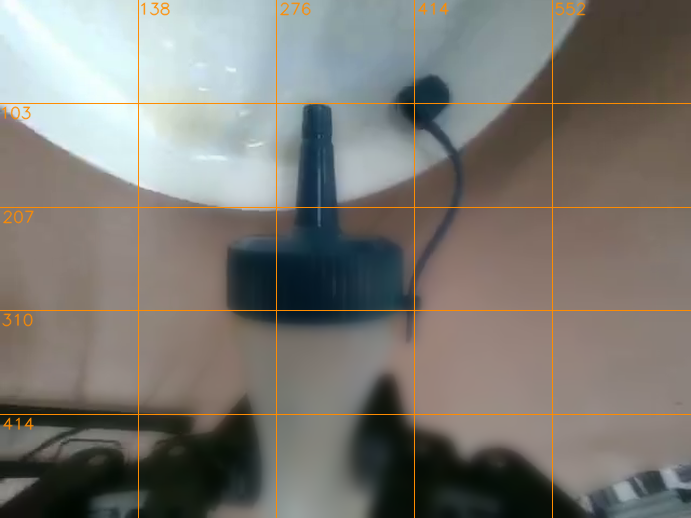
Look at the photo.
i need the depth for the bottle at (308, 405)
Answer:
10.2 cm
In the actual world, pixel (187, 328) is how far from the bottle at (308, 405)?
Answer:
17.2 cm
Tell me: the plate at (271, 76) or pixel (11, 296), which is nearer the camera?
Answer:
the plate at (271, 76)
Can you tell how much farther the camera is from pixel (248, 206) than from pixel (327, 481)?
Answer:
5.1 cm
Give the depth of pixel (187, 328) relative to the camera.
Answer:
25.0 cm
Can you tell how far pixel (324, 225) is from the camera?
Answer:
11.3 cm
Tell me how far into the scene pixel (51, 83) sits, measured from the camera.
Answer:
12.7 cm
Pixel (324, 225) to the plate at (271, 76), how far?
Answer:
6.4 cm
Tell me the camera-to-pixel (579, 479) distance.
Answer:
67.5 cm
